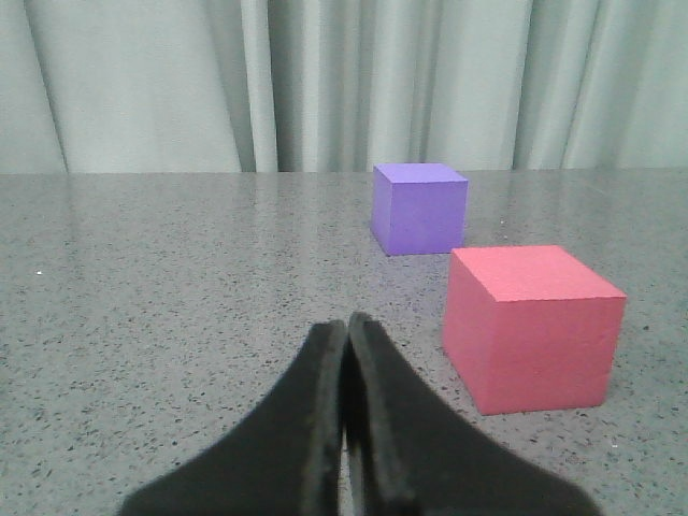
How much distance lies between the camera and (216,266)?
1.269ft

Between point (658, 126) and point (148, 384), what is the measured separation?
2.419 feet

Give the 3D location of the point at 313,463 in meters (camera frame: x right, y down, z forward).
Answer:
(-0.004, 0.028, 0.066)

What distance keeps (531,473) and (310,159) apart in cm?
61.6

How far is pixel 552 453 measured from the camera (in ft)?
0.726

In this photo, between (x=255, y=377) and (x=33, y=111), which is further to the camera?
(x=33, y=111)

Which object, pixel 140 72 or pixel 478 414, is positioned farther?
pixel 140 72

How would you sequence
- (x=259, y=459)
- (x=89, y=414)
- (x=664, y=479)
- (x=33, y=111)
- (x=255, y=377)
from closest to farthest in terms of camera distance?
(x=259, y=459) < (x=664, y=479) < (x=89, y=414) < (x=255, y=377) < (x=33, y=111)

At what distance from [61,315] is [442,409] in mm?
299

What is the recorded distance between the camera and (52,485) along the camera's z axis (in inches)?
7.86

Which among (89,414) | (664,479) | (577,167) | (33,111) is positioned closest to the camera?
(664,479)

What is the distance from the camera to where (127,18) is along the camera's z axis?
0.570 m

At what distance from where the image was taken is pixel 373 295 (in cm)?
34.9

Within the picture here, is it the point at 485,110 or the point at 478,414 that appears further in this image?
the point at 485,110

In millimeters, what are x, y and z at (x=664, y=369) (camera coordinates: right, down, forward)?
(169, 71, 280)

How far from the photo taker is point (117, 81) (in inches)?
23.31

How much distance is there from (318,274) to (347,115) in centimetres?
34.4

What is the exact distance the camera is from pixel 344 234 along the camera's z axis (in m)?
0.454

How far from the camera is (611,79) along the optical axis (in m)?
0.677

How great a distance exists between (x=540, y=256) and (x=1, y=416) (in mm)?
262

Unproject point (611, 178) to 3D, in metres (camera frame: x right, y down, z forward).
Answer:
(0.327, -0.068, 0.653)

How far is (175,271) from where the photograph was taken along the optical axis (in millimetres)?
377

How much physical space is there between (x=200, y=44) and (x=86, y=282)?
334 millimetres
